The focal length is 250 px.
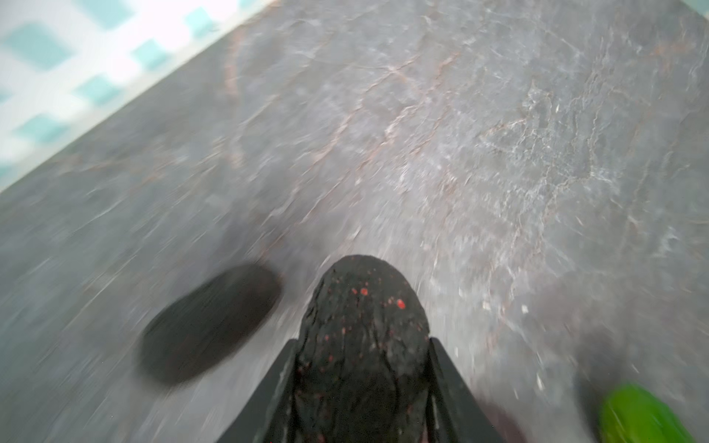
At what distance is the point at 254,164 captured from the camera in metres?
0.221

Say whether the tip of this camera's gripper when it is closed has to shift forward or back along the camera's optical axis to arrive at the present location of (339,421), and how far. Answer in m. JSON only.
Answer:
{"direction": "back", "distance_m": 0.031}

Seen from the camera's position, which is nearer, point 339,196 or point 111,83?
point 339,196

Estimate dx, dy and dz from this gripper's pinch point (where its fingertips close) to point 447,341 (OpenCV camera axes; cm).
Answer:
(7.0, 3.9, 9.6)

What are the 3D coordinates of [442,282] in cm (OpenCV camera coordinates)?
(6.9, 5.0, 20.0)

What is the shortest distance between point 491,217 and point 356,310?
18.1 cm

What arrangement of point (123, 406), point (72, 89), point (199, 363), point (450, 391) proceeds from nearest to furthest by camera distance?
point (450, 391)
point (199, 363)
point (123, 406)
point (72, 89)

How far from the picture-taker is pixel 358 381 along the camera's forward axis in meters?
0.064

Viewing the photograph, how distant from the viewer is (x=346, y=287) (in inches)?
3.09

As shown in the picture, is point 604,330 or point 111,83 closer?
point 604,330

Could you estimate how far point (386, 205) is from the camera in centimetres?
21.3

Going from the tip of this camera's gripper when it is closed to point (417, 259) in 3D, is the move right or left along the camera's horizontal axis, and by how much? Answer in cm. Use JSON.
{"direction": "right", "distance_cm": 5.0}

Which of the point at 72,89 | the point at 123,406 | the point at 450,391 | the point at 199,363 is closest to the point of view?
the point at 450,391

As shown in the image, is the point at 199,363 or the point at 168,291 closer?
the point at 199,363

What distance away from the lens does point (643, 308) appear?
7.66 inches

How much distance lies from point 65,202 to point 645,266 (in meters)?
0.489

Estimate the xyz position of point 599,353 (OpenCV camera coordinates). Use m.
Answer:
(0.184, 0.098, 0.188)

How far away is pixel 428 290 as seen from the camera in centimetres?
19.8

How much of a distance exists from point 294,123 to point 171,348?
0.183m

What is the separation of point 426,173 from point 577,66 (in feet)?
0.616

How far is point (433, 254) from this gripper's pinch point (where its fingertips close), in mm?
129

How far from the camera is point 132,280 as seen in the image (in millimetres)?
200

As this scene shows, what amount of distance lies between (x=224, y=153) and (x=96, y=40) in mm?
152

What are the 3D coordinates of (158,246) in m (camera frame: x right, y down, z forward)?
(-0.165, 0.024, 0.206)

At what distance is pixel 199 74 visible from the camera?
0.241m

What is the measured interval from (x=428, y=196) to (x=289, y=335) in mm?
155

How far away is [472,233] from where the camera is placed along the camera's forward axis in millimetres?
208
